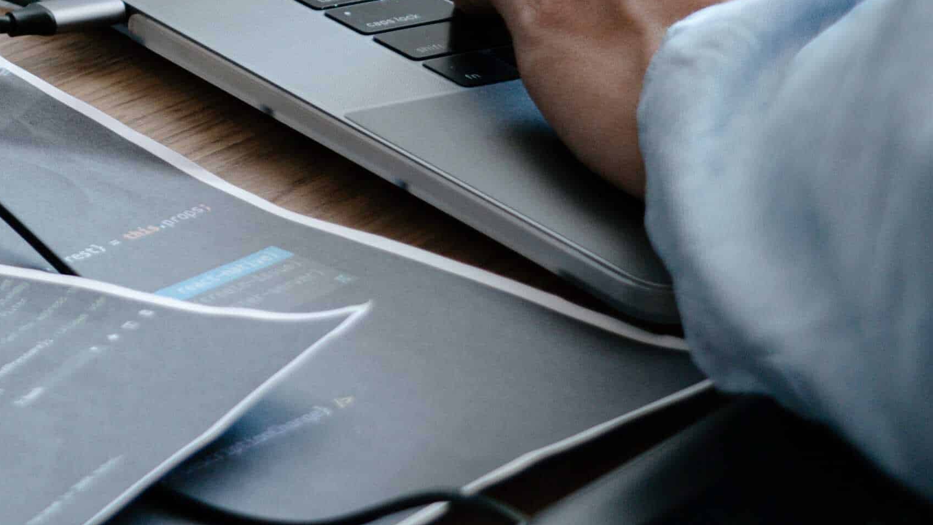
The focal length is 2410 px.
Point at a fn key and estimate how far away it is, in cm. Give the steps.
Pixel: (473, 69)
Edge pixels: (422, 67), (519, 74)
Apparent size = √((519 - 422)² + (74 - 67)²) = 97 px
True size ≈ 1.8 cm
Distance from the camera = focal length · true size / apparent size = 2410 · 1.8 / 97 = 44.7 cm
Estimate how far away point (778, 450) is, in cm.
33.6
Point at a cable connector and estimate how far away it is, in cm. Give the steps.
Pixel: (68, 14)
Edge pixels: (11, 22), (126, 7)
Apparent size = √((126 - 11)² + (22 - 7)²) = 116 px
True size ≈ 2.3 cm
Distance from the camera = focal length · true size / apparent size = 2410 · 2.3 / 116 = 47.8 cm
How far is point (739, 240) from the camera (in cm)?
34.1
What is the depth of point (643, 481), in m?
0.330
